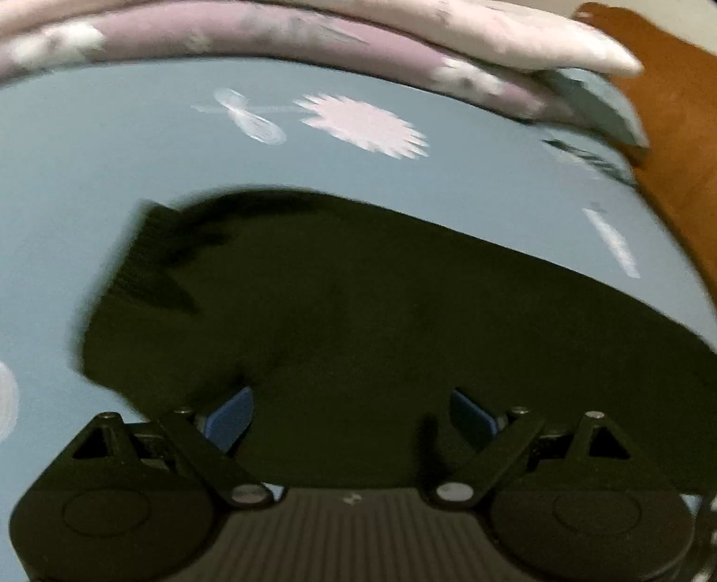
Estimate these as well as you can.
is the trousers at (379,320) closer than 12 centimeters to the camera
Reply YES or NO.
NO

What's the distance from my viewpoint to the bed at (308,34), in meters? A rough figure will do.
About 0.46 meters.

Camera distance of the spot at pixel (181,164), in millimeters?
Looks like 242 millimeters.

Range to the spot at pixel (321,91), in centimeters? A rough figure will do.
It's roughly 41 centimeters from the lens.

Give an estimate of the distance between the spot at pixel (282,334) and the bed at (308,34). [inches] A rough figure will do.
About 21 inches, straight-line.

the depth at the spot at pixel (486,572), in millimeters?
Roughly 38 millimeters.

